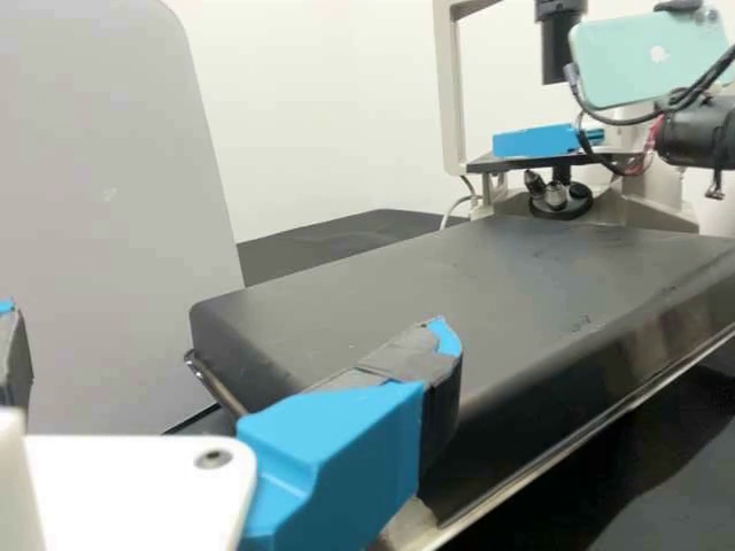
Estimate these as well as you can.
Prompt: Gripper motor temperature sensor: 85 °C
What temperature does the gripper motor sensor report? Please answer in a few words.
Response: 85 °C

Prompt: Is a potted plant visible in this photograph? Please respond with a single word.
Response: No

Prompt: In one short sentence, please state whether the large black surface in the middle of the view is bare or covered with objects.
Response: The large black surface is bare.

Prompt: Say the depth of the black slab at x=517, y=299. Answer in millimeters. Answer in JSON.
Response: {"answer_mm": 337}

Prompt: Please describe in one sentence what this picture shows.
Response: A blue and white gripper with dark tape on its fingers is positioned before a large, flat black surface, with a microscope and a mint-green phone in the background.

